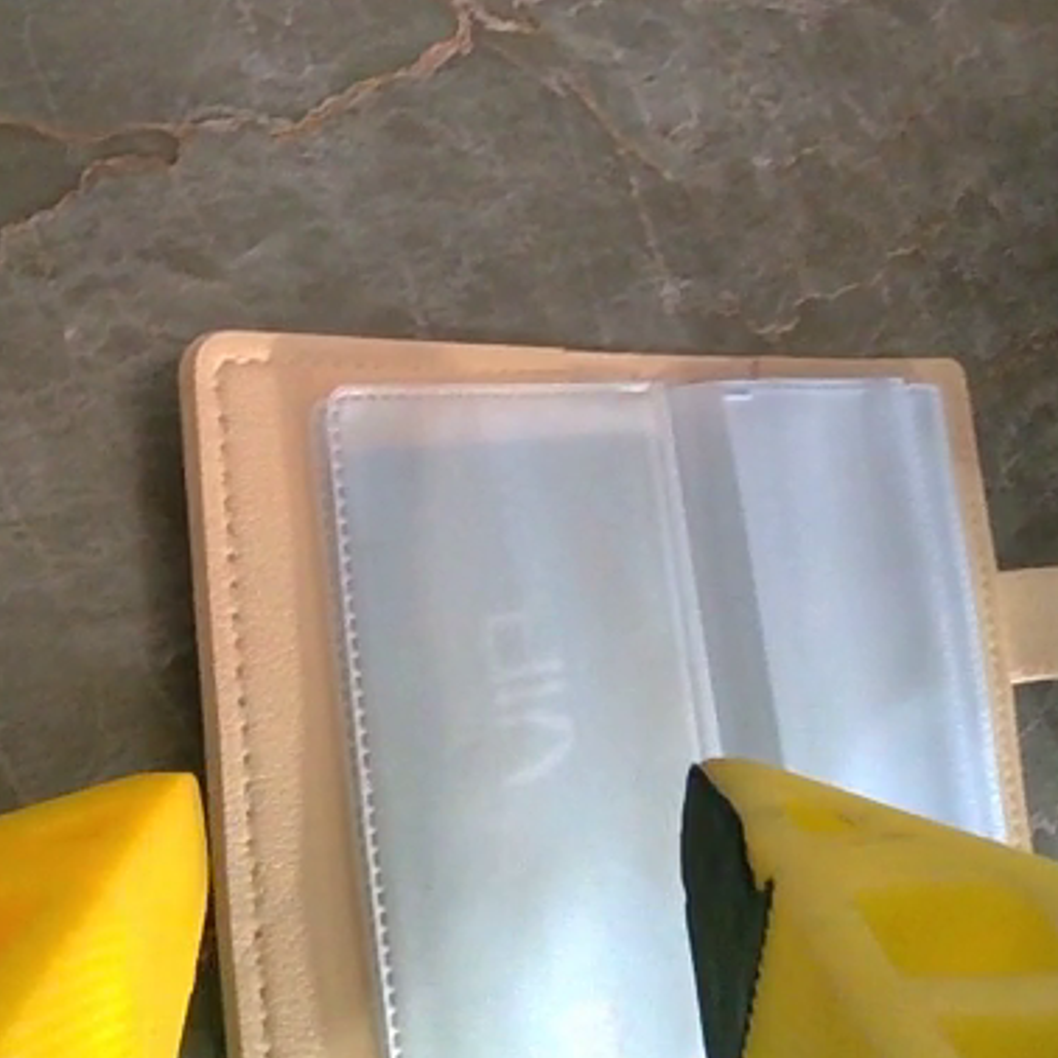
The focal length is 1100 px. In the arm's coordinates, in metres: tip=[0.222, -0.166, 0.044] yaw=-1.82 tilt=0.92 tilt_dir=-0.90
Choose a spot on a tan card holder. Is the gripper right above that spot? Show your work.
Tan card holder: at (300, 992)
Spot straight below the gripper: (276, 795)
Offset right in the picture ≈ 0.003 m
Offset up in the picture ≈ -0.020 m
Picture right, in the arm's axes = (cos(yaw), sin(yaw)) = (cos(-1.82), sin(-1.82)) = (-0.247, -0.969)
Picture up, in the arm's axes = (-sin(yaw), cos(yaw)) = (0.969, -0.247)
Move = offset right × picture right + offset up × picture up = 0.003 × (-0.247, -0.969) + (-0.020) × (0.969, -0.247) = (-0.020, 0.002) m
New position = tip + move = (0.222, -0.166) + (-0.020, 0.002) = (0.202, -0.164) m
Length of the move = √((-0.020)² + 0.002²) = 0.02010 m
Lined up (within 0.02 m)? 0.02010 ≥ 0.02, so no
